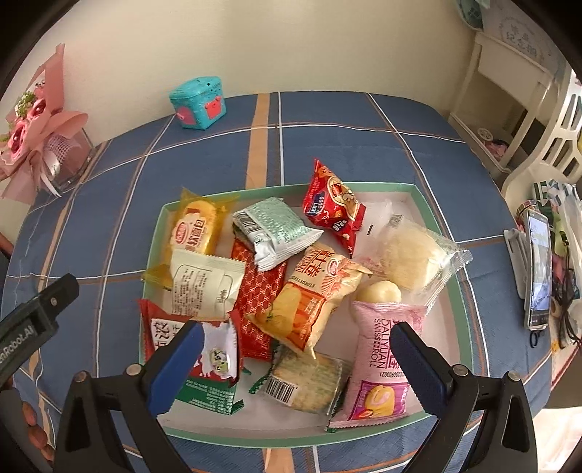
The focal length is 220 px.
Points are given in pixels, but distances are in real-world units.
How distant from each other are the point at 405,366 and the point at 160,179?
35.2 cm

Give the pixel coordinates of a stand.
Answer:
(517, 262)

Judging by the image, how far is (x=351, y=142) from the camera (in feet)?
0.966

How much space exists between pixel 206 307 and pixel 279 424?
4.61 inches

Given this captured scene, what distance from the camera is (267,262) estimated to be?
18.0cm

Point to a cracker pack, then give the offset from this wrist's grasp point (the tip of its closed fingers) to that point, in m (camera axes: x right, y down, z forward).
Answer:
[309, 380], offset (0.010, 0.055, 0.019)

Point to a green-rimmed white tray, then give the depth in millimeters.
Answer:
(422, 198), 214 millimeters

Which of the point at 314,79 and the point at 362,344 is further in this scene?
the point at 314,79

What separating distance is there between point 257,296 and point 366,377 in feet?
0.361

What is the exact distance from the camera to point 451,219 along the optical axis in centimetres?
23.7

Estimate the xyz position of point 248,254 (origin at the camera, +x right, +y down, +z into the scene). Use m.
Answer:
(-0.043, -0.003, 0.207)

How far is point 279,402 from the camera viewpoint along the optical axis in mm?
160

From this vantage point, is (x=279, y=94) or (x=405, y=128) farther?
(x=279, y=94)

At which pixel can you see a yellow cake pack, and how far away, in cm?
(195, 231), 17.8 cm

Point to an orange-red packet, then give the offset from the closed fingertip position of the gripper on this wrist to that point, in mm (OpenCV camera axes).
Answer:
(313, 298), offset (11, -8, 21)

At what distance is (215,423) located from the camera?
0.490ft

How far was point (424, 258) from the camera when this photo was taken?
0.526 feet

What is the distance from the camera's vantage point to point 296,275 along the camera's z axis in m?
0.169

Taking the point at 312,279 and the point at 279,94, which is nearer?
the point at 312,279

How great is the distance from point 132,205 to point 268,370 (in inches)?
11.41

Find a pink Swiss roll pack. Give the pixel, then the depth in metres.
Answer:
(382, 368), 0.129 metres

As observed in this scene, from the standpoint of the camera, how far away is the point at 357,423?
0.135 m

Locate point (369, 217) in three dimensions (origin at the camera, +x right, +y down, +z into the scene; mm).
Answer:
(82, -44, 236)
